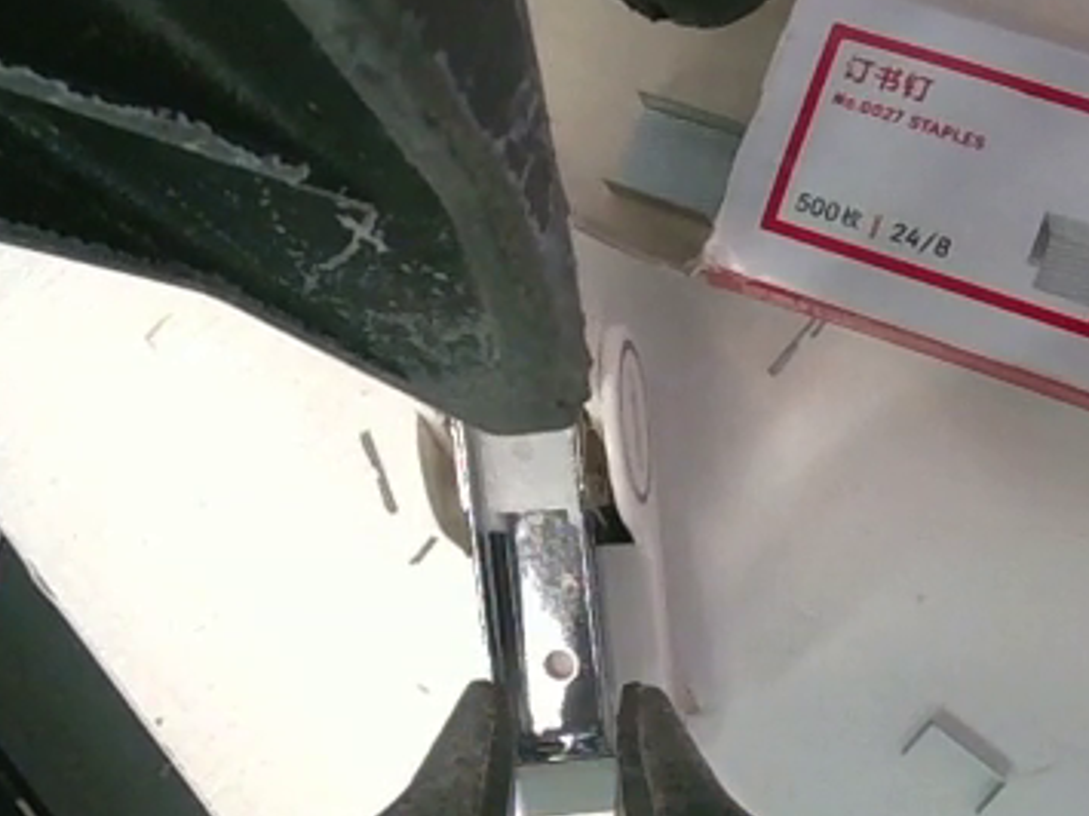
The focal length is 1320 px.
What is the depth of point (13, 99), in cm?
8.3
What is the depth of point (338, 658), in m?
0.193
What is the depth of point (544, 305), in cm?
9.0
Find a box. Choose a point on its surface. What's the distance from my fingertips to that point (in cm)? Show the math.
Where the fingertips would meet: at (568, 711), depth ≈ 14.9 cm
Box: at (1010, 204), depth ≈ 15.6 cm
Ahead = object depth − fingertip depth = 15.6 − 14.9 = 0.7 cm
Right of the fingertips ≈ 5.2 cm
Down from the fingertips ≈ -5.9 cm
Distance = √(ahead² + right² + down²) = √(0.7² + 5.2² + (-5.9)²) = 7.9 cm
